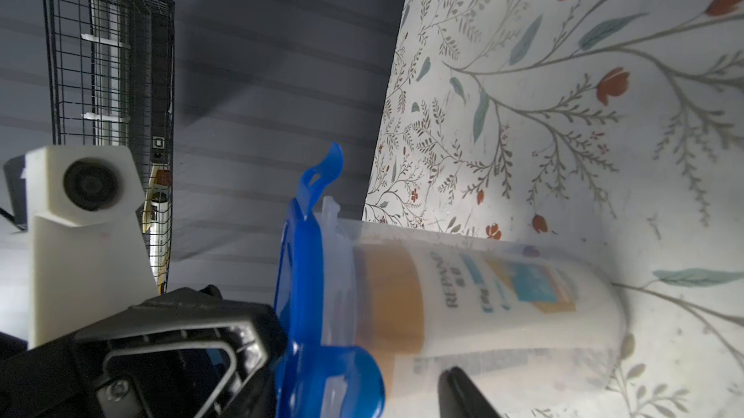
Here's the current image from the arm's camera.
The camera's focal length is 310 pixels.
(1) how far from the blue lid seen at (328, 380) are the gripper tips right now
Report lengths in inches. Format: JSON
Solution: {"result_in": 0.6}
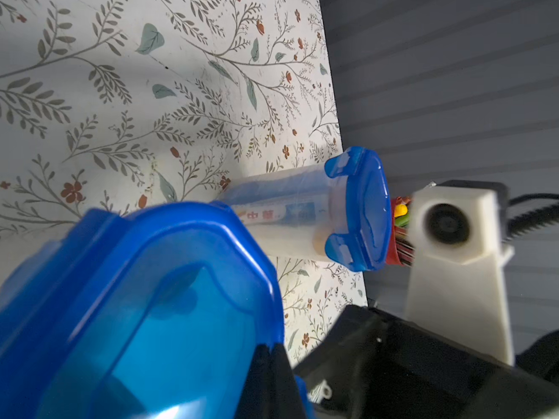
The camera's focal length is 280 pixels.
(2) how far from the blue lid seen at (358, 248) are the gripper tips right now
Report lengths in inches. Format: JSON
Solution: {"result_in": 4.6}
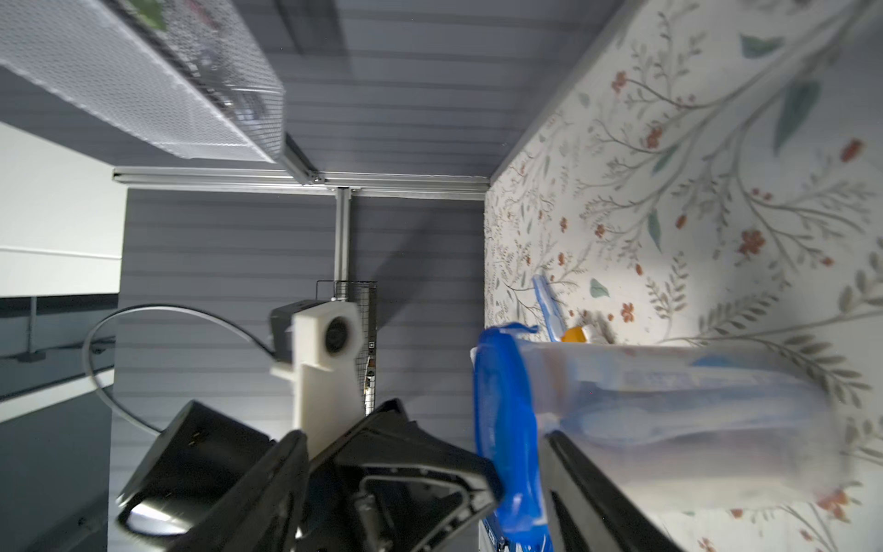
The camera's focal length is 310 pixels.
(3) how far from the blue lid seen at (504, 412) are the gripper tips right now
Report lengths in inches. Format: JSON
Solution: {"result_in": 2.0}
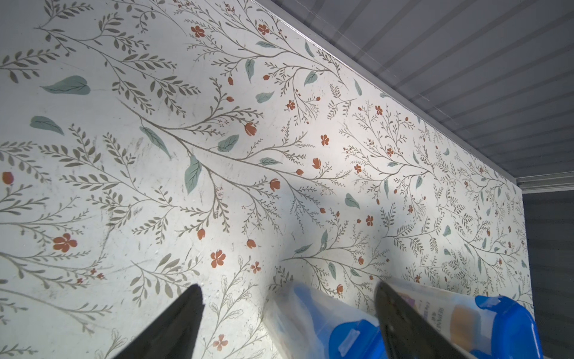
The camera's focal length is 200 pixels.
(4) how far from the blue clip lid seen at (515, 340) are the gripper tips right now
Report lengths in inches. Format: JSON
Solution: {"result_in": 10.3}
